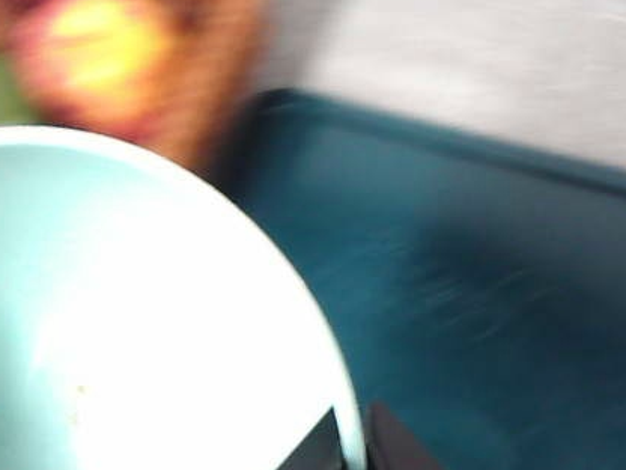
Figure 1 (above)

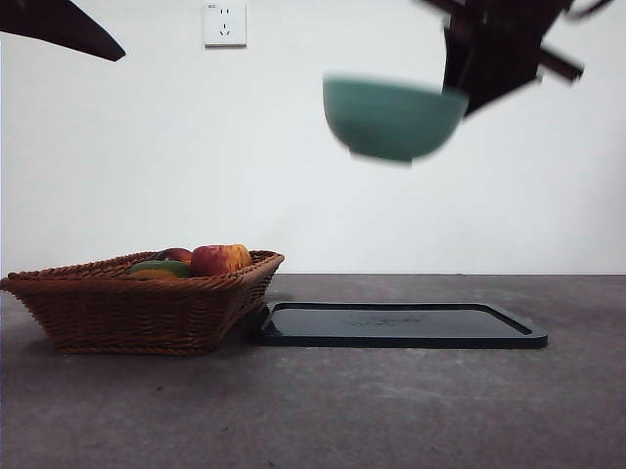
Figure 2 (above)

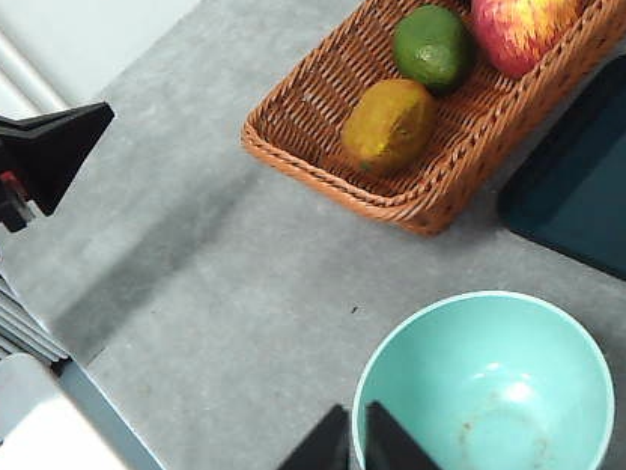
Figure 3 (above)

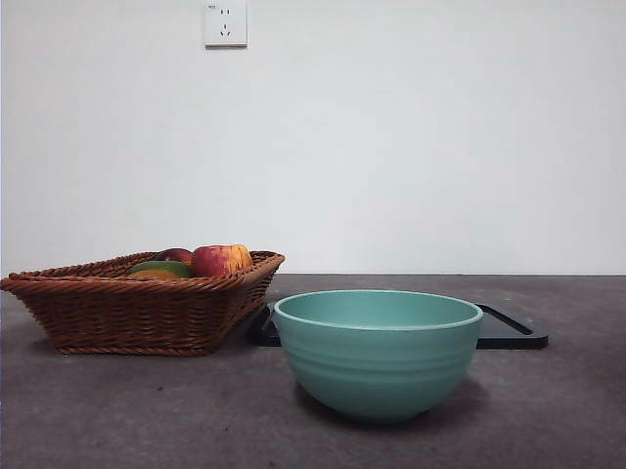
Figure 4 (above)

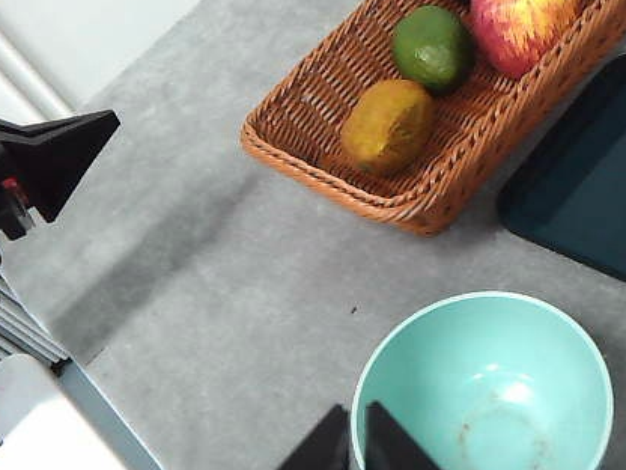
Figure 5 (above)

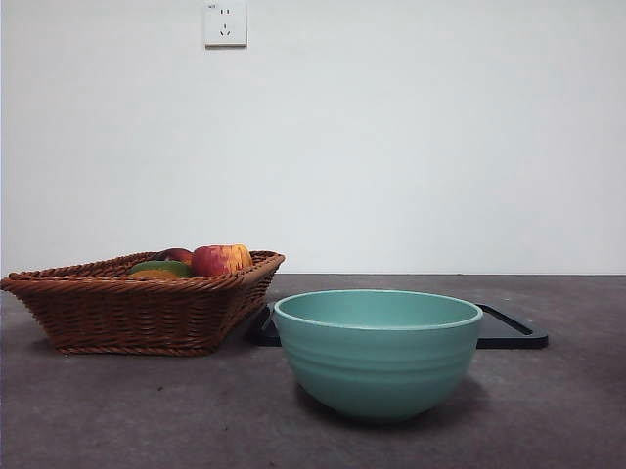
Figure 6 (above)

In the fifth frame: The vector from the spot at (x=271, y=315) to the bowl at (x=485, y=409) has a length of 16.8 centimetres.
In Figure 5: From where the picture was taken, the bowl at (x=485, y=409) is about 35.3 centimetres away.
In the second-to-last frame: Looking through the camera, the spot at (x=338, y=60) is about 52.9 centimetres away.
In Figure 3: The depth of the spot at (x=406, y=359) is 34.9 centimetres.
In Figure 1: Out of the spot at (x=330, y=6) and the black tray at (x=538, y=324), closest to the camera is the black tray at (x=538, y=324).
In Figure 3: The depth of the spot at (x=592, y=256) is 37.5 centimetres.
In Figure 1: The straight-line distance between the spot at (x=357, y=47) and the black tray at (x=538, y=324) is 17.8 centimetres.
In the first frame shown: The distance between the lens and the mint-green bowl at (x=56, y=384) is 16.8 centimetres.
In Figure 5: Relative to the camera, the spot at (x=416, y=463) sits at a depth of 9.5 centimetres.
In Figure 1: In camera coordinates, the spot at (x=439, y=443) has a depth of 29.1 centimetres.
